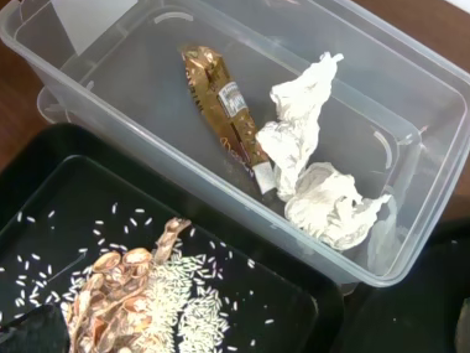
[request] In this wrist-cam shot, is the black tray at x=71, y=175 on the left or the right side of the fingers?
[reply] left
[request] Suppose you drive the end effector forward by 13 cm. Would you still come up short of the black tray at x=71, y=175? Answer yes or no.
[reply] Yes.
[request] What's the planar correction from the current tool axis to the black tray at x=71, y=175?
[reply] Left 16.3 cm / down 7.2 cm.
